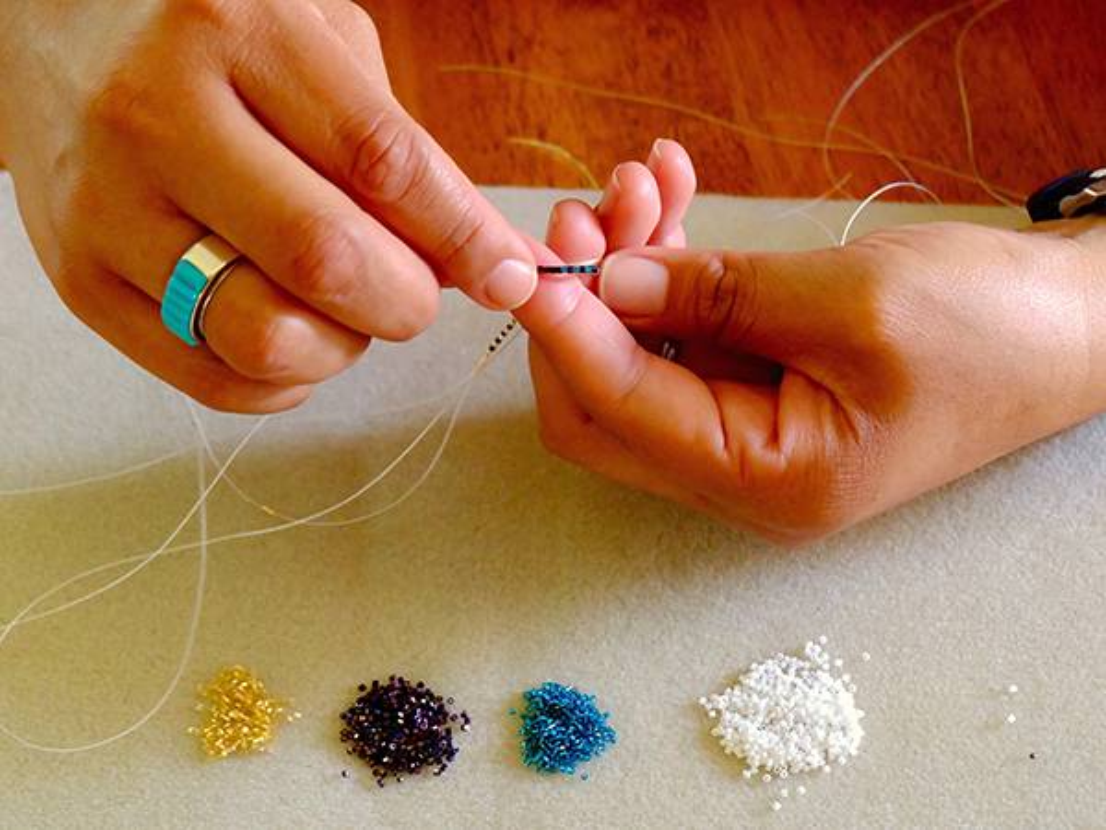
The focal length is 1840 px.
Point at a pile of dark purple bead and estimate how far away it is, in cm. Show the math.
Position in the image: (402, 729)
Opposite edges: (341, 722), (467, 731)
Span in pixels = sqrt((467 - 341)^2 + (731 - 722)^2) = 126 px
Physical span: about 3.0 cm
Distance from the camera = focal length * physical span / span in pixels = 1840 * 3.0 / 126 = 43.8 cm
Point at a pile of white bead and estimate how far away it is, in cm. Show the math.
Position in the image: (789, 714)
Opposite edges: (710, 731), (856, 705)
Span in pixels = sqrt((856 - 710)^2 + (731 - 705)^2) = 148 px
Physical span: about 3.6 cm
Distance from the camera = focal length * physical span / span in pixels = 1840 * 3.6 / 148 = 44.8 cm
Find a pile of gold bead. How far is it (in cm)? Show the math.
Position in the image: (238, 714)
Opposite edges: (200, 740), (268, 692)
Span in pixels = sqrt((268 - 200)^2 + (740 - 692)^2) = 83 px
Physical span: about 2.0 cm
Distance from the camera = focal length * physical span / span in pixels = 1840 * 2.0 / 83 = 44.3 cm
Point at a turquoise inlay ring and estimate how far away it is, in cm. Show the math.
Position in the image: (196, 286)
Opposite edges: (176, 334), (220, 237)
Span in pixels = sqrt((220 - 176)^2 + (334 - 237)^2) = 107 px
Physical span: about 2.3 cm
Distance from the camera = focal length * physical span / span in pixels = 1840 * 2.3 / 107 = 39.6 cm
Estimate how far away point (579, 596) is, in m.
0.469
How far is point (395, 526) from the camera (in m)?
0.477
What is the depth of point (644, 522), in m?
0.484
